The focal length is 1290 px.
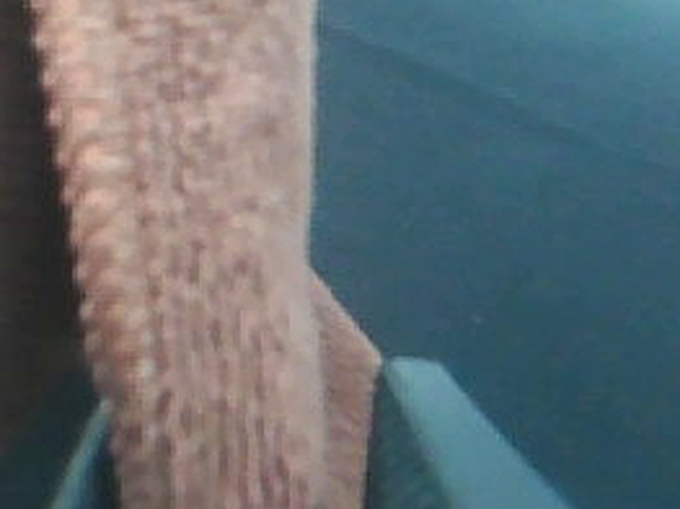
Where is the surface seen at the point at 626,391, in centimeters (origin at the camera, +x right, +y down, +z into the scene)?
(14.3, 6.7, 67.5)

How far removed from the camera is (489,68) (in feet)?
3.028

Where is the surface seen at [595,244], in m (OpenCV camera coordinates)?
(0.149, -0.007, 0.774)

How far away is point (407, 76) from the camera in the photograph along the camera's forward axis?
35.16 inches

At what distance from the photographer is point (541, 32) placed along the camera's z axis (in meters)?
0.988

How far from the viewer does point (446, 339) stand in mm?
676

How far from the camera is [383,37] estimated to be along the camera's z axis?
0.932m

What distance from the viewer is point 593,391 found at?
2.199 feet

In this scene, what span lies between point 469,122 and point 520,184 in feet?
0.227

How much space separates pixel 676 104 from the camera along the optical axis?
93.3cm

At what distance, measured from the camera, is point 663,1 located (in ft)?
3.520

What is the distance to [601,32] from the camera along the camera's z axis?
39.67 inches

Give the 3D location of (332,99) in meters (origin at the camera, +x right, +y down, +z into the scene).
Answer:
(-0.005, -0.102, 0.848)
